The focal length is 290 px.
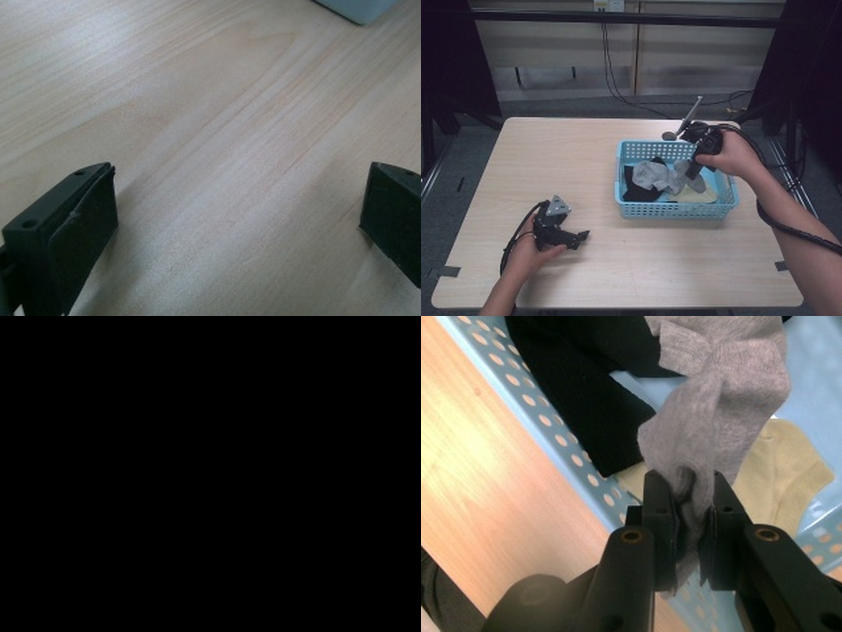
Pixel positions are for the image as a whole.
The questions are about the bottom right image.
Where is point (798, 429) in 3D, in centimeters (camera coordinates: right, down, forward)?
(12.3, -3.3, 20.1)

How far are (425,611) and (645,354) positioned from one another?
0.431m

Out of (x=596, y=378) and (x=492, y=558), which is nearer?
(x=596, y=378)

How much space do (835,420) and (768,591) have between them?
0.659 ft

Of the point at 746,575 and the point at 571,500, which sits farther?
the point at 571,500

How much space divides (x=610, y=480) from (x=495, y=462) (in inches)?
5.11

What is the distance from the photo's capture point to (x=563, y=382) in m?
0.200

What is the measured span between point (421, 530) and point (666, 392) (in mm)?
266

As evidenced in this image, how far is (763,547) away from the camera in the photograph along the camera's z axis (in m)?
0.064

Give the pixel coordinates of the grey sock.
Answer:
(720,408)

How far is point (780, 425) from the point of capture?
20.2 cm

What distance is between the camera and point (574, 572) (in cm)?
26.6

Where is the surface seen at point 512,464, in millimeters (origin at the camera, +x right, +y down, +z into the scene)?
(-104, -9, 261)

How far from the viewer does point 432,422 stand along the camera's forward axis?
26.8 cm

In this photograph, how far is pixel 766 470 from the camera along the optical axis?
0.200 m

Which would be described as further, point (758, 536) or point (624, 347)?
point (624, 347)

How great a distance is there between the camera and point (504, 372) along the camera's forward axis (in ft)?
0.557

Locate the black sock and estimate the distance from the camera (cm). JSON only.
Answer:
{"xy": [575, 400], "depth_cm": 19.9}

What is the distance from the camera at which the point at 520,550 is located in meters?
0.274
